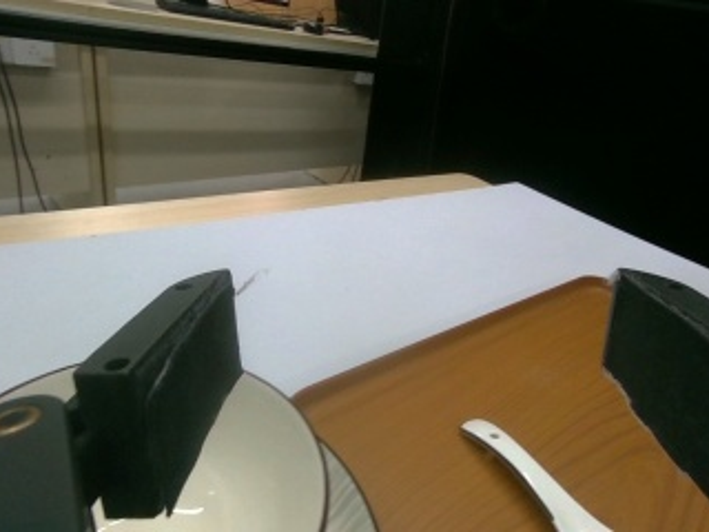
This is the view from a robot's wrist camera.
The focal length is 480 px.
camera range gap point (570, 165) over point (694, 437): 114 cm
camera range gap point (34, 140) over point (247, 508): 105 cm
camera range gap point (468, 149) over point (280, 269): 108 cm
